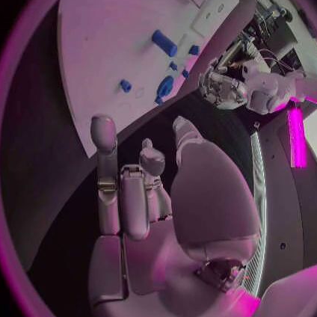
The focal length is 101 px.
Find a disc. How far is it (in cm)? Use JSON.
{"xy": [166, 88], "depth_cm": 25.7}
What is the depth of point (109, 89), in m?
0.11
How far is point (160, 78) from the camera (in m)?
0.22
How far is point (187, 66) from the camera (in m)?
0.28
